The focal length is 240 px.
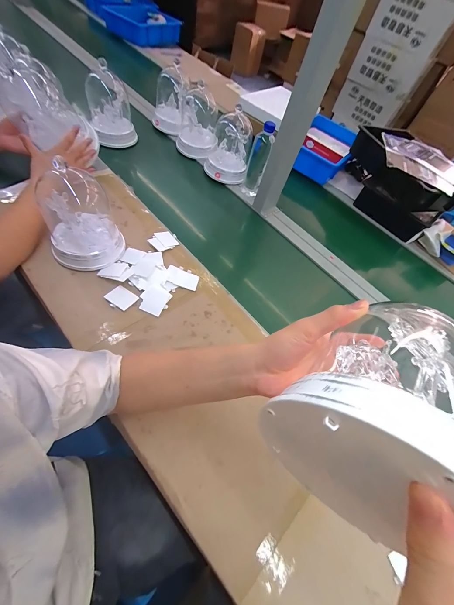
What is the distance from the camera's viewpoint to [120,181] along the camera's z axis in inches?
29.20

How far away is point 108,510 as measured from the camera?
0.414 m

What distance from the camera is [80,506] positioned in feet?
1.284

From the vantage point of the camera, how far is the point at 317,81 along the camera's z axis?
54.2 cm

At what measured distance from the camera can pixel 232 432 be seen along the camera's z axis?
1.466 ft

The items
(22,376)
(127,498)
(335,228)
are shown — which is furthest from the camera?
(335,228)

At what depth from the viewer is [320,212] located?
3.423ft

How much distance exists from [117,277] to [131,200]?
0.993 ft

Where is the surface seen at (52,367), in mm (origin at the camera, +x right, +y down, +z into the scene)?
(-188, 71, 262)

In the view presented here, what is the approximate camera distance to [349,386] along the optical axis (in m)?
0.153

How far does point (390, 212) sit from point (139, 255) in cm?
89.6

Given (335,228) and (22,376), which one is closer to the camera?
(22,376)

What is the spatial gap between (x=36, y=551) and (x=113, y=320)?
1.108ft

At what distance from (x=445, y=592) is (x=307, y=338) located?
0.159 meters

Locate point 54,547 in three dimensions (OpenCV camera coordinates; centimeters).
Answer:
(-20.7, 29.4, 29.1)

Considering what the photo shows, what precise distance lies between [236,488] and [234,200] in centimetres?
87.5

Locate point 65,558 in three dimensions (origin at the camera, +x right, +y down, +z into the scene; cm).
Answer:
(-22.9, 36.3, 34.4)

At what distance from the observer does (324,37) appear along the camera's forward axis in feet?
1.553

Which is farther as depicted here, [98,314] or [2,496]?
[98,314]

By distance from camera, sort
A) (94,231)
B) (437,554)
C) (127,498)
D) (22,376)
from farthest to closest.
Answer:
(94,231)
(127,498)
(22,376)
(437,554)

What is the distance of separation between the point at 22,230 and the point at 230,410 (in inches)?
23.20

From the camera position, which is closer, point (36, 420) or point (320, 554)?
point (36, 420)

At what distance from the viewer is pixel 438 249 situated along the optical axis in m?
0.854
